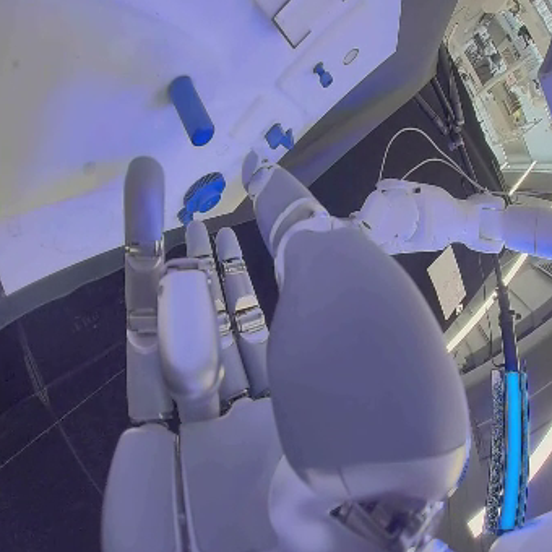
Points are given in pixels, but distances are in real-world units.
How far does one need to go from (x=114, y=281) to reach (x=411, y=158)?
108.7 centimetres

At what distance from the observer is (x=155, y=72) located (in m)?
0.101

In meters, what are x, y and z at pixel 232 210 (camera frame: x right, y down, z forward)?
(-0.088, -0.107, 0.436)

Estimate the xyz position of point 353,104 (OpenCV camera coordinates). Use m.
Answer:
(0.138, -0.252, 0.337)

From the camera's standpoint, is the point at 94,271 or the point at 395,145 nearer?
the point at 94,271

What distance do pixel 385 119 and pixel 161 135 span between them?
67.5cm

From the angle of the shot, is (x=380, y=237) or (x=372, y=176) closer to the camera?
(x=380, y=237)

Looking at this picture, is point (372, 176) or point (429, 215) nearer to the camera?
point (429, 215)

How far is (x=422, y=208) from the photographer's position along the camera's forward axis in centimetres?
33.3

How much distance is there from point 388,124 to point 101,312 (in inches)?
42.51

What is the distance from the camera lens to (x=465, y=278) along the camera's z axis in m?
0.947

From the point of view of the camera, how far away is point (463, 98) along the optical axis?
85.4cm

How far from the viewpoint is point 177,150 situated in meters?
0.181

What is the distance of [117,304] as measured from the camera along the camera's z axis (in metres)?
0.634

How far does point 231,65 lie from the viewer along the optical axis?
0.135 m

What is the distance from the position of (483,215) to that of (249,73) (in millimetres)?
528

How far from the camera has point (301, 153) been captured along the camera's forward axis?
1.353ft

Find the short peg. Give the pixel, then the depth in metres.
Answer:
(192, 109), 0.110 metres
